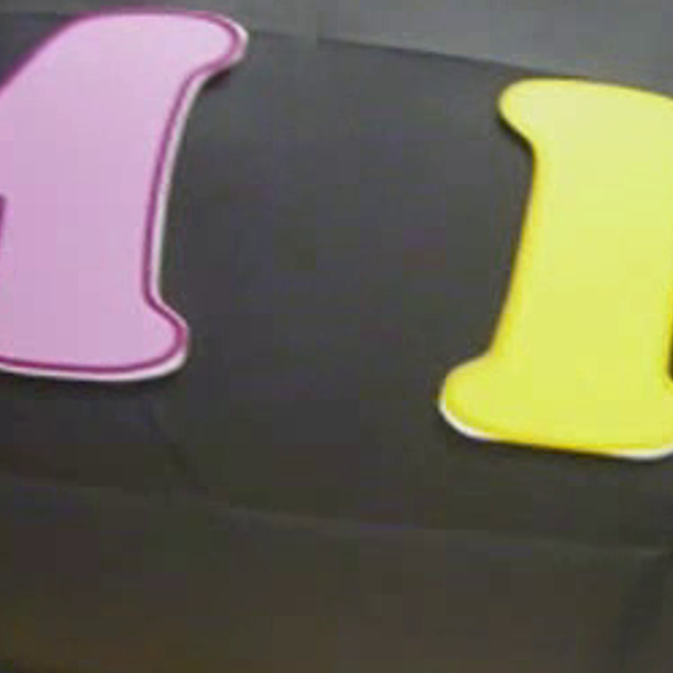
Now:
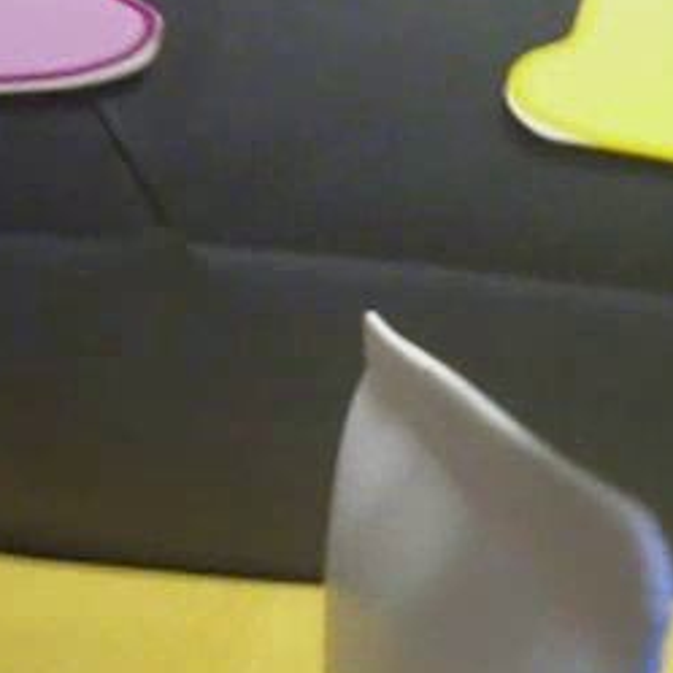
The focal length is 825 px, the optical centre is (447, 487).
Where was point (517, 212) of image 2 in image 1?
[452, 485]
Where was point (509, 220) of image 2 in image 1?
[446, 490]
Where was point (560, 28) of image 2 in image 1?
[484, 341]
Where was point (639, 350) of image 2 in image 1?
[531, 579]
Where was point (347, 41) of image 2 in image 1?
[323, 355]
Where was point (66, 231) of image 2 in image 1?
[118, 483]
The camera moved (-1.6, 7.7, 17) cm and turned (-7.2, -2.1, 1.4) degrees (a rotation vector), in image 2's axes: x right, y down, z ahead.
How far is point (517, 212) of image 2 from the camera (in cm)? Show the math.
Match in image 1: (452, 485)
Lens distortion: too large to triangulate
Depth ≈ 36.1 cm
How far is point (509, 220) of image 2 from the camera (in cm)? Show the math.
Match in image 1: (446, 490)
Lens distortion: too large to triangulate
Depth ≈ 36.2 cm
